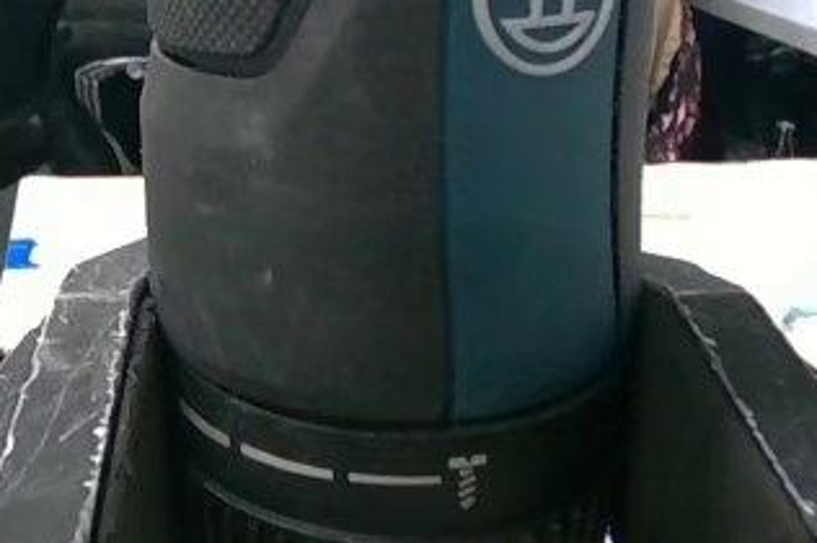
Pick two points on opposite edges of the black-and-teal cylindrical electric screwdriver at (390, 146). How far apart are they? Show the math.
True size ≈ 3.5 cm
Edges: (146, 146), (642, 146)
Apparent size = 642 - 146 = 496 px
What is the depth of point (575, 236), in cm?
6.9
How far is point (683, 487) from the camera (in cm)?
7.1
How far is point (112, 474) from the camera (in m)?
0.061
